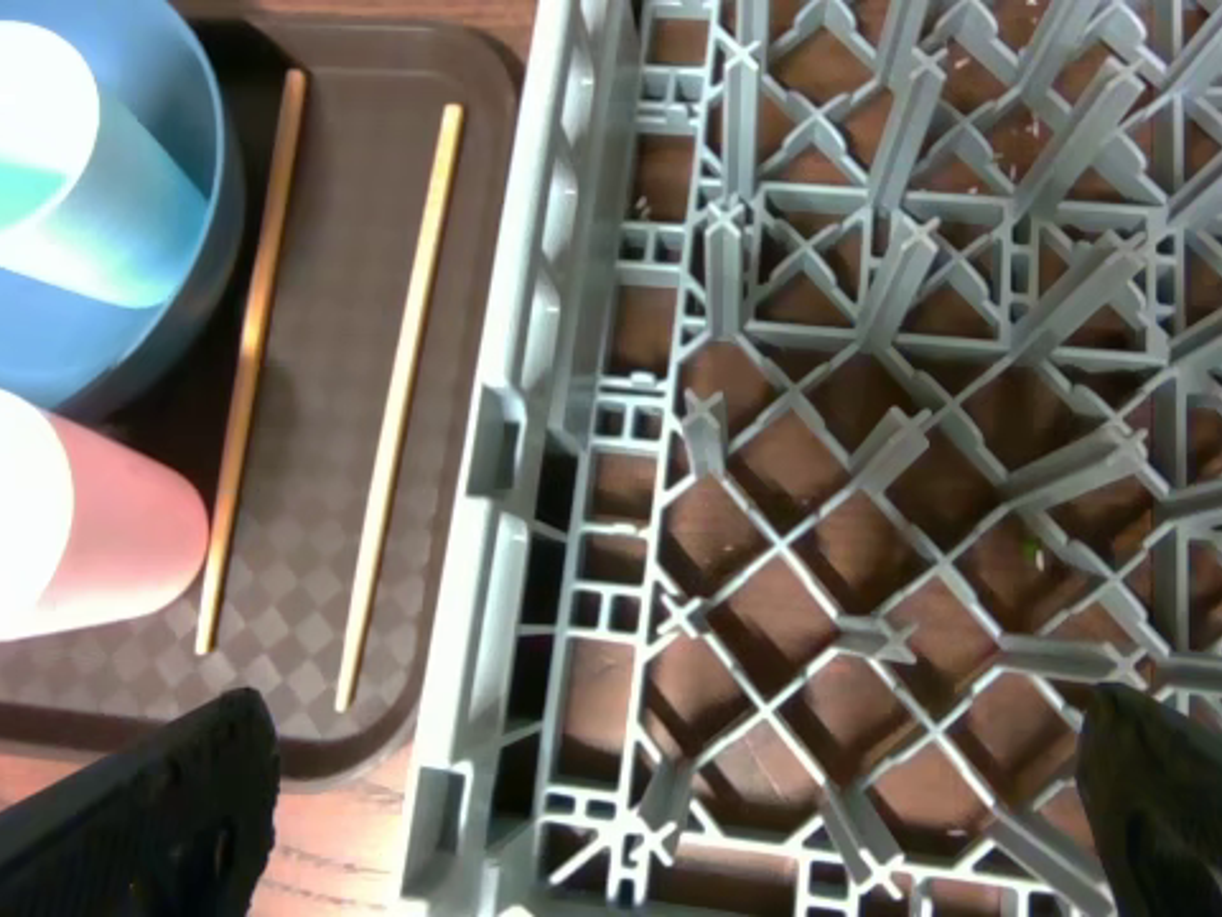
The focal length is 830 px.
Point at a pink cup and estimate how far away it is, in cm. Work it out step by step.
Pixel: (31, 533)
Endpoints: (30, 406), (30, 635)
Apparent span = 635 - 406 = 229 px
Physical span ≈ 6.6 cm
Distance from the camera = focal length × physical span / apparent span = 830 × 6.6 / 229 = 23.9 cm
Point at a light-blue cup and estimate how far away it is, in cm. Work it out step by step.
Pixel: (19, 174)
Endpoints: (4, 268), (78, 52)
Apparent span = √((78 - 4)² + (268 - 52)²) = 228 px
Physical span ≈ 7.4 cm
Distance from the camera = focal length × physical span / apparent span = 830 × 7.4 / 228 = 26.9 cm
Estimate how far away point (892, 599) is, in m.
0.271
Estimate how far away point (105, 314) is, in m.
0.333
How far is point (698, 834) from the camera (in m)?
0.266
